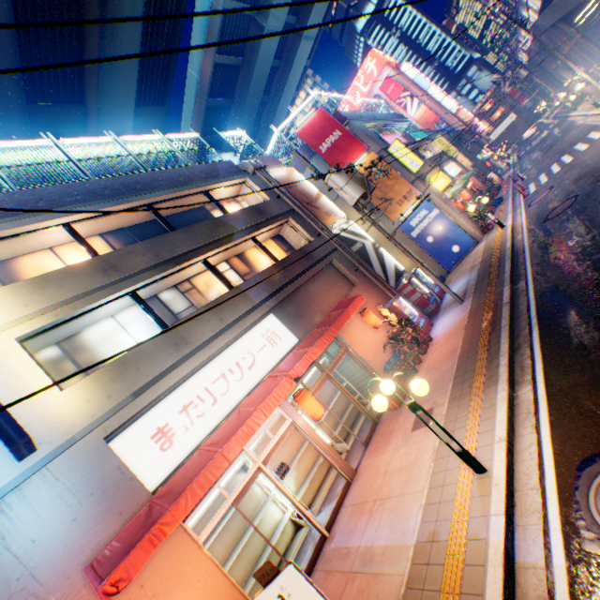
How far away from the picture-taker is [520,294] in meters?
9.55

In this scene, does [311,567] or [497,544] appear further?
[311,567]

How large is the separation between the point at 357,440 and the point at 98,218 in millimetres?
11502

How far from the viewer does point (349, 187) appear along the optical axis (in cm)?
1219

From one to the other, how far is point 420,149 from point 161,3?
2351cm

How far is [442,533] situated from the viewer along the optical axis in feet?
16.0

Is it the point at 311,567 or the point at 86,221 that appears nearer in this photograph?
the point at 311,567

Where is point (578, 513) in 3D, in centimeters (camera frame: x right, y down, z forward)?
(353, 270, 380)

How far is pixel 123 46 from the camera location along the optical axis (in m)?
18.6

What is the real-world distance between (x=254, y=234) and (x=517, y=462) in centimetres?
1115

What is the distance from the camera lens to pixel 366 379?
11.9m

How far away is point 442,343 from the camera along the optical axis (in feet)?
36.1

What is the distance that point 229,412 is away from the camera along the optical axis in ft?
26.6

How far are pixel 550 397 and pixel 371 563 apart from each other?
14.8 feet

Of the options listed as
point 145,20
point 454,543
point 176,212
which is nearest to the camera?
point 145,20

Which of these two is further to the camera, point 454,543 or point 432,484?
point 432,484

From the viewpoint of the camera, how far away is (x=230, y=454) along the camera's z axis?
6410mm

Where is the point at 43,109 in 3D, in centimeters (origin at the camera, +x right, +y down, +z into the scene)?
(-1616, -1202, 1891)

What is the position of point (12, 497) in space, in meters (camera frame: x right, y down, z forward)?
(-5.05, 3.47, 5.27)

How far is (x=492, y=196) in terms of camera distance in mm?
28172

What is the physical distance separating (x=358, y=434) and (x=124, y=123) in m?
26.0

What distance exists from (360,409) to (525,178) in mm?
25573

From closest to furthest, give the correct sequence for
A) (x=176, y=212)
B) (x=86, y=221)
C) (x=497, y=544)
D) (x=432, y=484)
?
(x=497, y=544)
(x=432, y=484)
(x=86, y=221)
(x=176, y=212)
